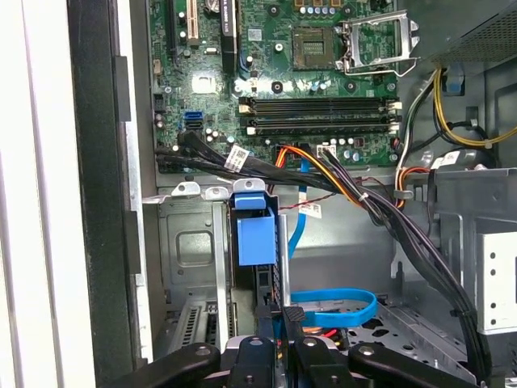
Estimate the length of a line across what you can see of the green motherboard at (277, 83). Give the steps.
True size ≈ 24.4 cm
Endpoints: (153, 83), (396, 83)
Size in the image = 396 - 153 = 243 px
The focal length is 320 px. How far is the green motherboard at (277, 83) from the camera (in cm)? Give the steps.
Depth = focal length × true size / size in the image = 320 × 24.4 / 243 = 32.1 cm
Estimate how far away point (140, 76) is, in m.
0.261
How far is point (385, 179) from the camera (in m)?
0.340
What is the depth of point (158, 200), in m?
0.174
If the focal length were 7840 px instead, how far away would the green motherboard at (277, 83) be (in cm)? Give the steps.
Depth = focal length × true size / size in the image = 7840 × 24.4 / 243 = 787.2 cm
